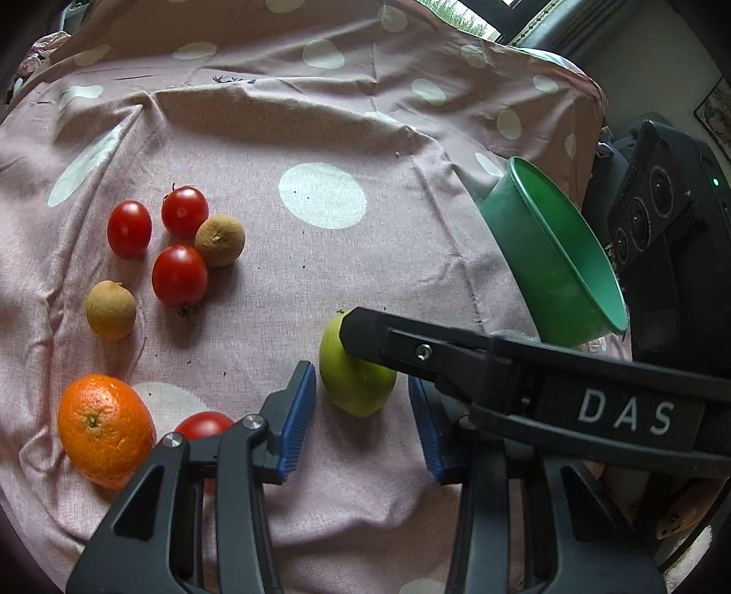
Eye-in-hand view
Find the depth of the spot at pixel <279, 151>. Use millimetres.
Approx. 189 millimetres.
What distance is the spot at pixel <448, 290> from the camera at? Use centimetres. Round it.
Approx. 18 centimetres.
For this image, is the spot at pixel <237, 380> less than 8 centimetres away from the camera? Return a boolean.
False
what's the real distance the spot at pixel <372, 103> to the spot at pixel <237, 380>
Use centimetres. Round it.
Approx. 36 centimetres.
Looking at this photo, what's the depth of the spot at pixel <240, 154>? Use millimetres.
Approx. 172 millimetres.
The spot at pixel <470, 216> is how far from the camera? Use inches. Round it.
Approx. 8 inches.
